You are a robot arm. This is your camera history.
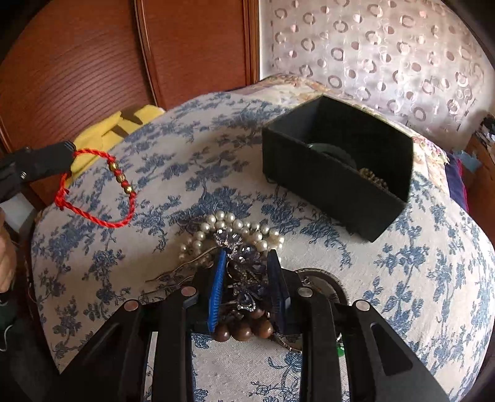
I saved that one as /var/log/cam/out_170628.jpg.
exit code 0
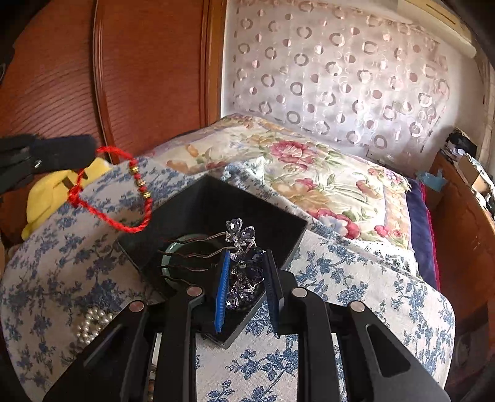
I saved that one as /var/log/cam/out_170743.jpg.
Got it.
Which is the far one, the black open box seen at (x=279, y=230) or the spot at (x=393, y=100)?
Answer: The spot at (x=393, y=100) is more distant.
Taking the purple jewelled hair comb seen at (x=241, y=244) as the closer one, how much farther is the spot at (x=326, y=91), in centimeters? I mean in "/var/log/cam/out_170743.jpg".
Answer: Roughly 133.2 cm farther from the camera.
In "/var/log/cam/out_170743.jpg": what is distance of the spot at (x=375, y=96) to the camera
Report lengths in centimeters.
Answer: I'd say 123.3 cm.
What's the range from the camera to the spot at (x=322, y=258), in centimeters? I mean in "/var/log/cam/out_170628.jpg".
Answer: Roughly 13.8 cm from the viewpoint.
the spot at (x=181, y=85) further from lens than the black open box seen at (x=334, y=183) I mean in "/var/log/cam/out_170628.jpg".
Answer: yes
